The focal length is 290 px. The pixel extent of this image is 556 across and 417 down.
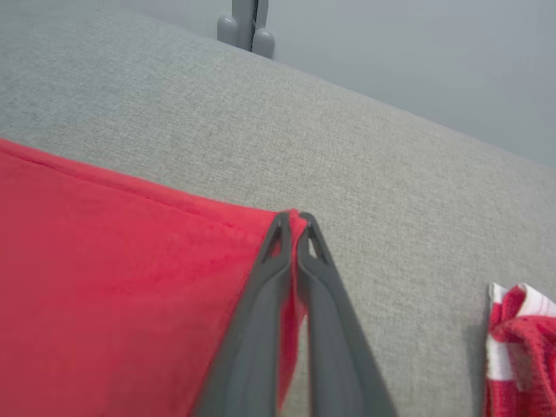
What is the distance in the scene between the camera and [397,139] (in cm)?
23.5

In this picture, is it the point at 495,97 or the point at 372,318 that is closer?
the point at 372,318

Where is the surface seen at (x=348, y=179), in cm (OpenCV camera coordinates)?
(4.9, -2.1, 19.3)

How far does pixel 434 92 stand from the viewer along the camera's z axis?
1.599ft

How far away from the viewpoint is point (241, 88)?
22.7 centimetres

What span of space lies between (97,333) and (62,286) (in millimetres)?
27

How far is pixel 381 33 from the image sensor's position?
44.4 cm

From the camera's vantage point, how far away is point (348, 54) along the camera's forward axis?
0.490 metres

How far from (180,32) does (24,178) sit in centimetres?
18.4

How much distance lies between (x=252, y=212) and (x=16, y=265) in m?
0.109

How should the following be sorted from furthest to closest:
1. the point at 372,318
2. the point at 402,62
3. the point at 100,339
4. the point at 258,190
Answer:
the point at 402,62 > the point at 258,190 > the point at 372,318 > the point at 100,339

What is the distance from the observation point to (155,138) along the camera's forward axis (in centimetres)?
17.9

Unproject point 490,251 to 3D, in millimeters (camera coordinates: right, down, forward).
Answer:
(147, 30, 185)

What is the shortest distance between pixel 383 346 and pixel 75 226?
6.39 inches

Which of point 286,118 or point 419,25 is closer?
point 286,118

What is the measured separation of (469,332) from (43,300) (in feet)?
0.690

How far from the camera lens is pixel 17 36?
20.9cm

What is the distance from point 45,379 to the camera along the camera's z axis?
110 mm

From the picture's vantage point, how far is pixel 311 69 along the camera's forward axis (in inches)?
21.15

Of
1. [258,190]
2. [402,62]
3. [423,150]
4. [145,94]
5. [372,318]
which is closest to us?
[372,318]

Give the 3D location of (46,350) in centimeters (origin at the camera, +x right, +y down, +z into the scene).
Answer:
(-9.2, 5.6, 11.4)

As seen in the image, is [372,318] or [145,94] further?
[145,94]

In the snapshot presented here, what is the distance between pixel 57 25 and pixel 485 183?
0.374 m
